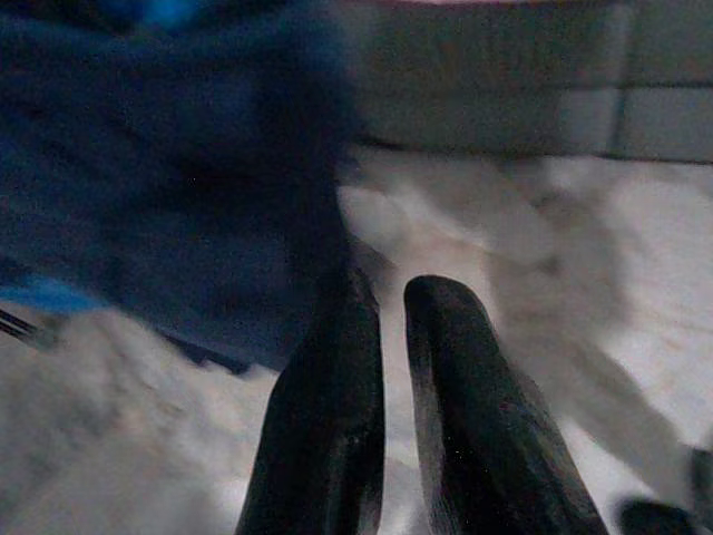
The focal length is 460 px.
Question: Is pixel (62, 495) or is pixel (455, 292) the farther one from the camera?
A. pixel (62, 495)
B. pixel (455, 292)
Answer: A

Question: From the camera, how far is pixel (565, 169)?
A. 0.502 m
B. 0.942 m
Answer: B

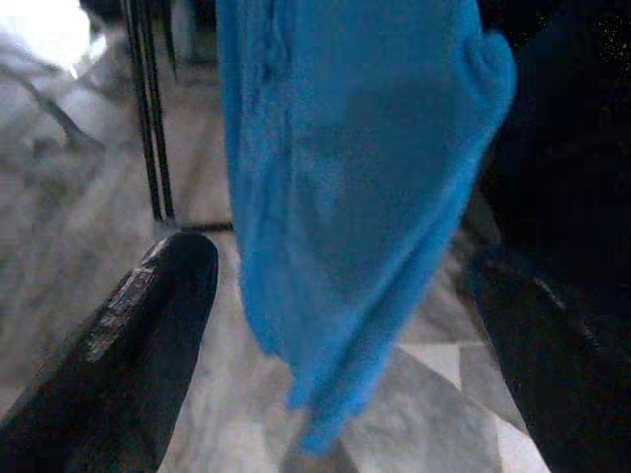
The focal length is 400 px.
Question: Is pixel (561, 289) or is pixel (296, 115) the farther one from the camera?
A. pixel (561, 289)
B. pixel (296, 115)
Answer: B

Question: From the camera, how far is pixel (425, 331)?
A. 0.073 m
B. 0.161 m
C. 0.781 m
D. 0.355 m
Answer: C

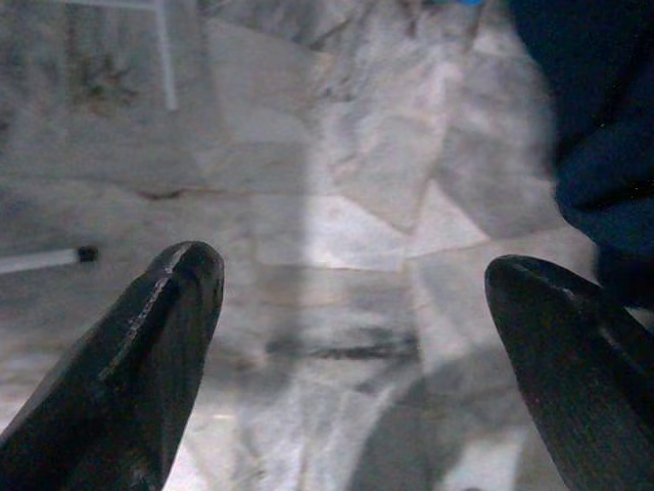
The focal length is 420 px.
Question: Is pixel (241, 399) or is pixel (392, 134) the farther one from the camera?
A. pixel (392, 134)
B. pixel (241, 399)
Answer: A

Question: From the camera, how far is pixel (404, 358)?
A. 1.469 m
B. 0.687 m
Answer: B

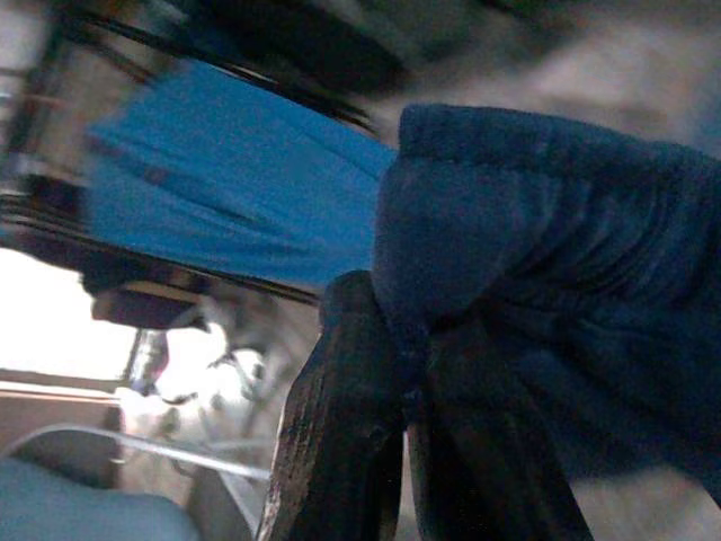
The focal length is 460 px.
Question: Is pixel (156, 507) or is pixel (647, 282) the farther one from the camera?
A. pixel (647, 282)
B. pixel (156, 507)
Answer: B

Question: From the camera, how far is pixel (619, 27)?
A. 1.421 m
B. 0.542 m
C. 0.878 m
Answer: C

